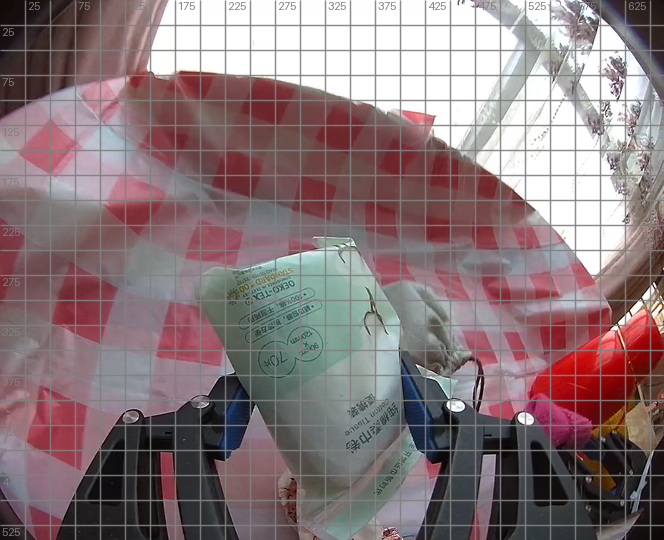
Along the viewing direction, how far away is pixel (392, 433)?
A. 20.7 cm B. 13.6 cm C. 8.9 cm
C

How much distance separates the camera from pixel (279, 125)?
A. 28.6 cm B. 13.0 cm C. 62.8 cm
A

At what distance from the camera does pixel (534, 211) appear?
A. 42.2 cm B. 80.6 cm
A

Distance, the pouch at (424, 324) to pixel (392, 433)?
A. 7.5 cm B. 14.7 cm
B

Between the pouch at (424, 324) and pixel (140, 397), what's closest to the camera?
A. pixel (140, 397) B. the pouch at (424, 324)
A

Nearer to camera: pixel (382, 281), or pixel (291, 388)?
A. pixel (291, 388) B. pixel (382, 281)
A

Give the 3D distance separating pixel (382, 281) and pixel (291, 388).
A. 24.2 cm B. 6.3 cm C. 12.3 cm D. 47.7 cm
A

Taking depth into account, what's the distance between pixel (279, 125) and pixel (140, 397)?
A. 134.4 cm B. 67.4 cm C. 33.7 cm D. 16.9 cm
C

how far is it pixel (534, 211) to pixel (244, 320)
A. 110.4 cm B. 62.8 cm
B

